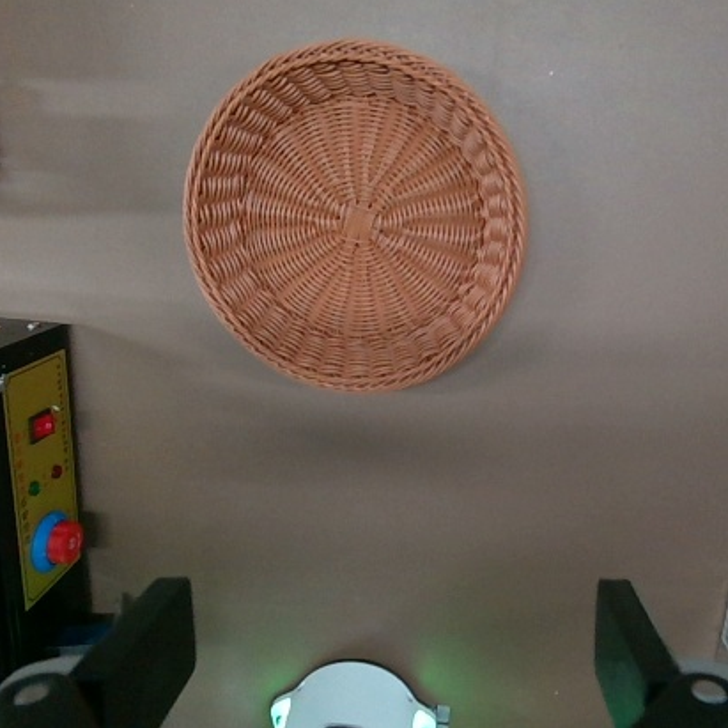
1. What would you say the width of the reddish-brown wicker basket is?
Side to side, the width of the reddish-brown wicker basket is about 0.29 metres.
